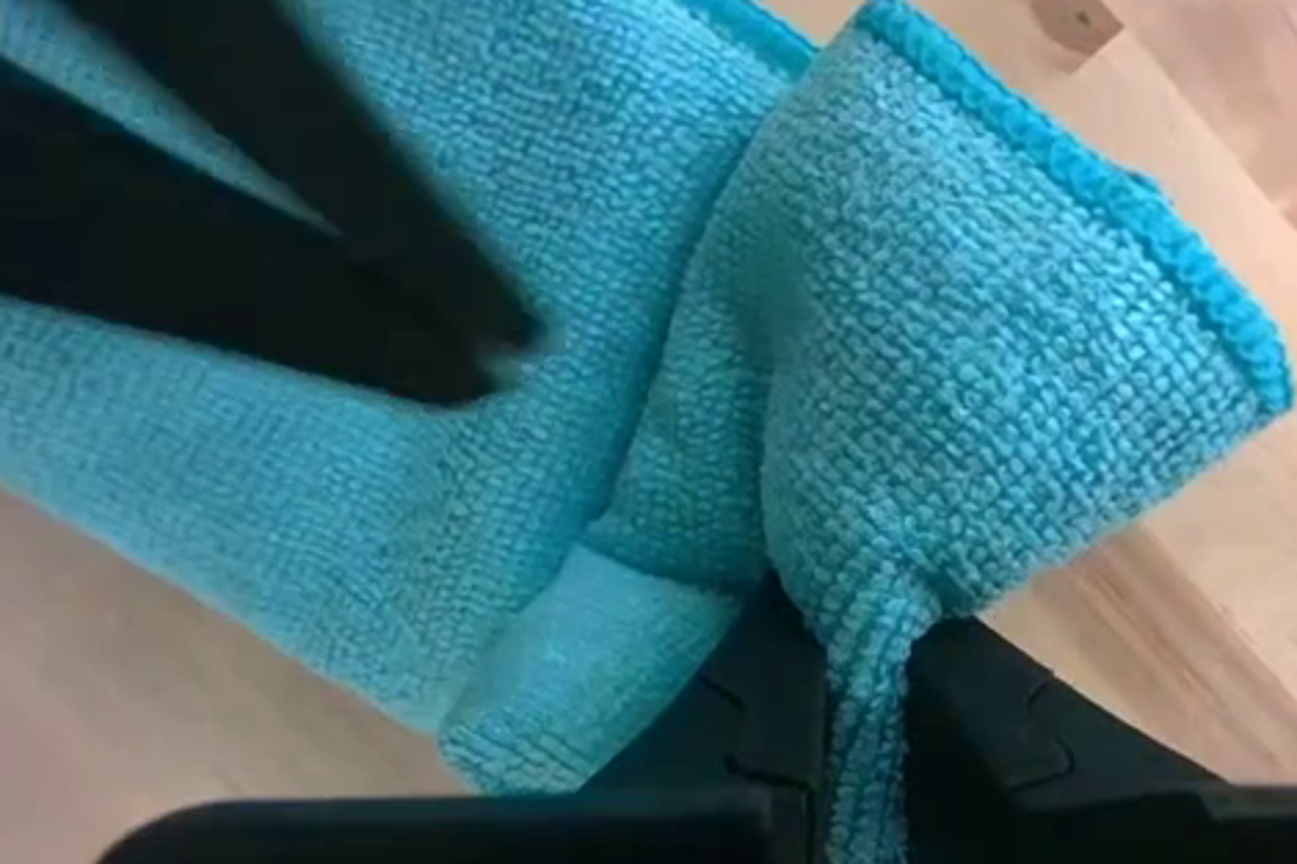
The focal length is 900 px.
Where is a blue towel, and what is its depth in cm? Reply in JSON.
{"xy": [912, 351], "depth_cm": 8.5}
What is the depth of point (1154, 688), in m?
0.13
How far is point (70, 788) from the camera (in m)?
0.13
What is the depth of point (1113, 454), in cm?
8.4
